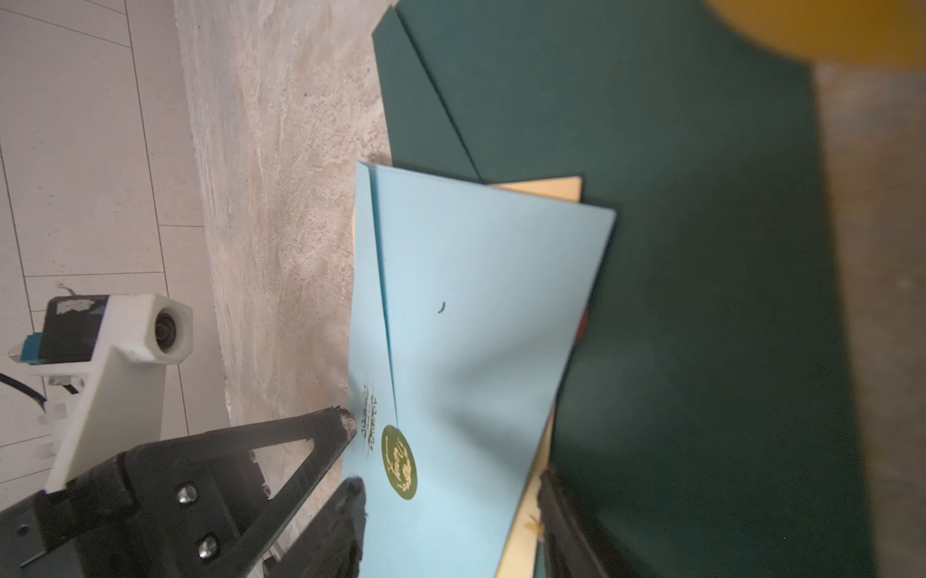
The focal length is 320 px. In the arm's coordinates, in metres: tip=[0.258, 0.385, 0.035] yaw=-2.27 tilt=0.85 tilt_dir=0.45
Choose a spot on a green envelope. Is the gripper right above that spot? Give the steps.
Green envelope: pixel (709, 456)
Where the gripper would land: (496, 460)
Gap right in the image ≈ 0.055 m
Gap up in the image ≈ 0.025 m
Image right, in the arm's axes = (cos(yaw), sin(yaw)) = (cos(-2.27), sin(-2.27)) = (-0.644, -0.765)
Image up, in the arm's axes = (-sin(yaw), cos(yaw)) = (0.765, -0.644)
Move = gap right × image right + gap up × image up = 0.055 × (-0.644, -0.765) + 0.025 × (0.765, -0.644) = (-0.016, -0.058) m
Target = tip + move = (0.258, 0.385) + (-0.016, -0.058) = (0.242, 0.327) m
Length of the move = √((-0.016)² + (-0.058)²) = 0.060 m
Lined up (within 0.02 m)? 0.060 ≥ 0.02, so no
